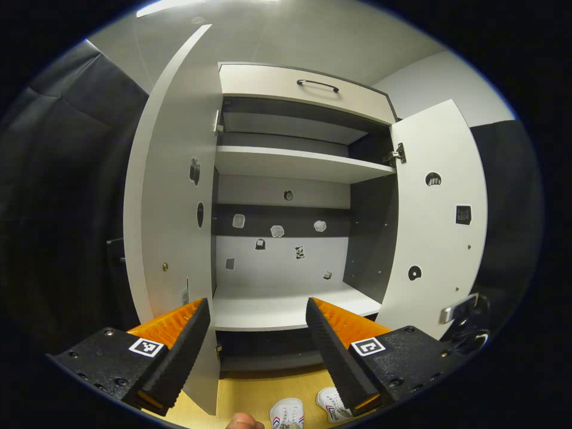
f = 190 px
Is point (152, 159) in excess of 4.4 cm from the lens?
Yes

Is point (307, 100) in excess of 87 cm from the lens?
No

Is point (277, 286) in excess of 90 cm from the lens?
No

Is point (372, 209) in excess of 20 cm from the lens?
Yes

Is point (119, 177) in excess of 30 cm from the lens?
Yes

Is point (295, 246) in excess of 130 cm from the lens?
No

